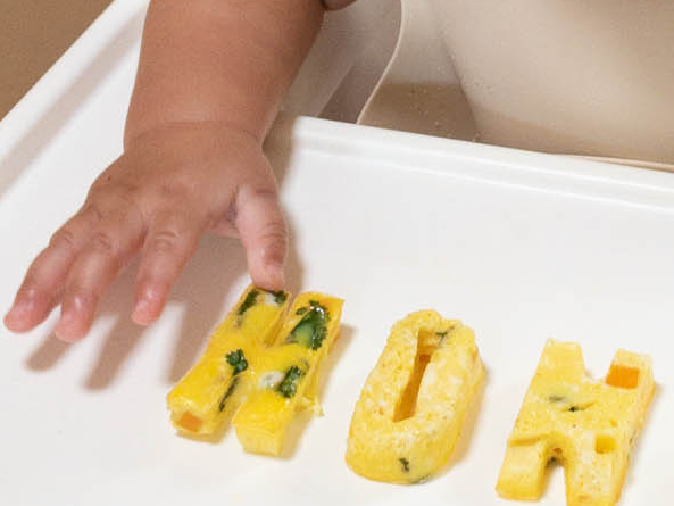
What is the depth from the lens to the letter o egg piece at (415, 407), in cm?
49.0
